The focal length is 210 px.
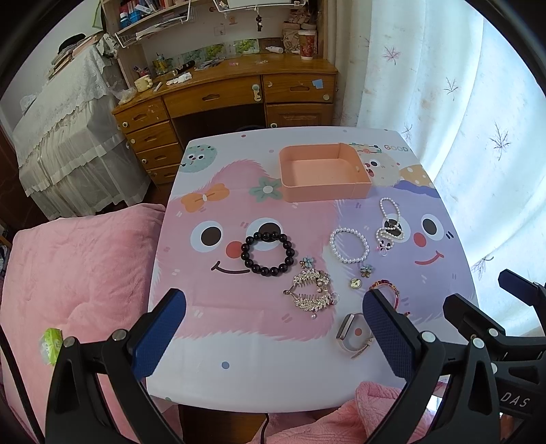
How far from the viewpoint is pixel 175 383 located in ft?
0.841

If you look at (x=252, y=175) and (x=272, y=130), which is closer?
(x=252, y=175)

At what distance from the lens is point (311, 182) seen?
0.439m

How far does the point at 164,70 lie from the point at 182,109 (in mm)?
543

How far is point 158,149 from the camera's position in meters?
1.054

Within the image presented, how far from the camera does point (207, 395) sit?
0.248 meters

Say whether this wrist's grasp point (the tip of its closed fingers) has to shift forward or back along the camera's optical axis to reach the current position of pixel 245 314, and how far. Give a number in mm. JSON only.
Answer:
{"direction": "forward", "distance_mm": 186}

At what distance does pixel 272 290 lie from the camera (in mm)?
333

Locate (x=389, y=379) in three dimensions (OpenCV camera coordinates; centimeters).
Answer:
(18.9, 23.8, 23.4)

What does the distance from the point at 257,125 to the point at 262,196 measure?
39.26 inches

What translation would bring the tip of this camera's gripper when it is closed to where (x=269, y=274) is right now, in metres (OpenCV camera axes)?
(-0.005, 0.037, 0.216)

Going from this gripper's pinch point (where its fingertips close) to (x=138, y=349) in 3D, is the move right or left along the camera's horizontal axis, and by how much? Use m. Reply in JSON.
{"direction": "left", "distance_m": 0.051}

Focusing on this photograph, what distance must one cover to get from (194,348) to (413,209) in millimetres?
515

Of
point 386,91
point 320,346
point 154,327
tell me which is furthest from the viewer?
point 386,91

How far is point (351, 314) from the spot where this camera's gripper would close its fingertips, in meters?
0.217

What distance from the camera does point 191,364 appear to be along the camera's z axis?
0.275m

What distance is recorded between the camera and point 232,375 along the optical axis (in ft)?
0.872

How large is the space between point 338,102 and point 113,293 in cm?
119.7

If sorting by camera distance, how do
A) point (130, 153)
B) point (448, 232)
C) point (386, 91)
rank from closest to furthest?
point (448, 232), point (386, 91), point (130, 153)

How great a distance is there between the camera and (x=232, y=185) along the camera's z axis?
1.492ft

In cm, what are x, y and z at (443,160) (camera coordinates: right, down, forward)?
(41.5, -17.3, 35.9)

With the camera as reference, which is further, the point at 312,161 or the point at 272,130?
the point at 272,130

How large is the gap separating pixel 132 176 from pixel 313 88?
122.1 cm

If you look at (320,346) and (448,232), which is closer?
(320,346)

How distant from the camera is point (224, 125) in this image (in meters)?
1.302

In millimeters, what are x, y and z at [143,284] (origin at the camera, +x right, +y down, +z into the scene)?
(-390, 159, 537)

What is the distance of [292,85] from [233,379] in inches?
41.18
